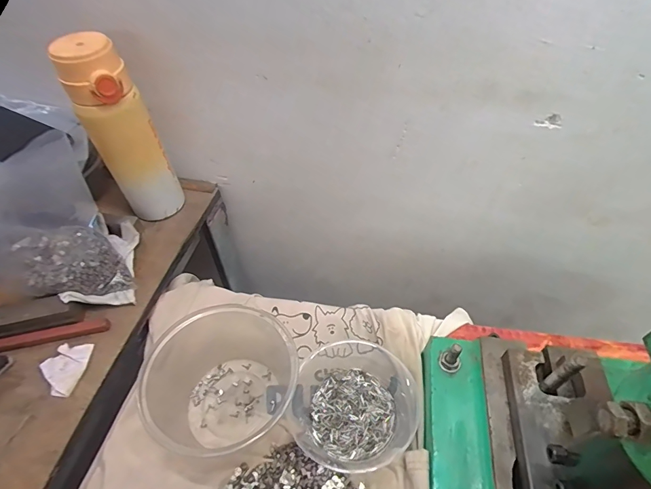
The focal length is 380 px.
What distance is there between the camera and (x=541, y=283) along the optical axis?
1.971 ft

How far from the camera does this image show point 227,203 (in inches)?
23.56

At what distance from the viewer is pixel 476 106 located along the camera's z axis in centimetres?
39.4

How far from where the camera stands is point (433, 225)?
1.819ft

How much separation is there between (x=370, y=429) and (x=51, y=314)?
1.155ft

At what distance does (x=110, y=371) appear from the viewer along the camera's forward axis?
1.329ft

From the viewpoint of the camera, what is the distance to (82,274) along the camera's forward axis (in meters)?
0.41

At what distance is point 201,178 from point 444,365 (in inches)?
16.91

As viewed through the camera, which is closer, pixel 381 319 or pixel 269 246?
pixel 381 319

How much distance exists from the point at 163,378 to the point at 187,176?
288mm

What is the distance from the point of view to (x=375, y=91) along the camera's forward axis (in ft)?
1.36

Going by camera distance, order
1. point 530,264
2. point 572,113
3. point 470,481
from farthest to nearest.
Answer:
point 530,264 → point 572,113 → point 470,481

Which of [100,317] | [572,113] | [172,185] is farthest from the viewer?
[172,185]

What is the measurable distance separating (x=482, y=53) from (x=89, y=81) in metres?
0.38

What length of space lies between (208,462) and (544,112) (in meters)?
0.48

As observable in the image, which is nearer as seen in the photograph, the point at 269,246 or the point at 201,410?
the point at 201,410

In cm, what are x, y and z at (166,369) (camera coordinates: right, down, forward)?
(-17.2, 13.6, 41.6)

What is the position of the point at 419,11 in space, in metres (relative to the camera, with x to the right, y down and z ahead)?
(0.083, -0.205, 0.338)

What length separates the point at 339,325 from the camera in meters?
0.47

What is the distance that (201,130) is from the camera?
0.51m

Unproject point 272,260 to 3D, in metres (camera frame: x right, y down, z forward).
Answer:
(-0.095, 0.028, 0.691)

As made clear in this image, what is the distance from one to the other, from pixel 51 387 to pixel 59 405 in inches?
0.80
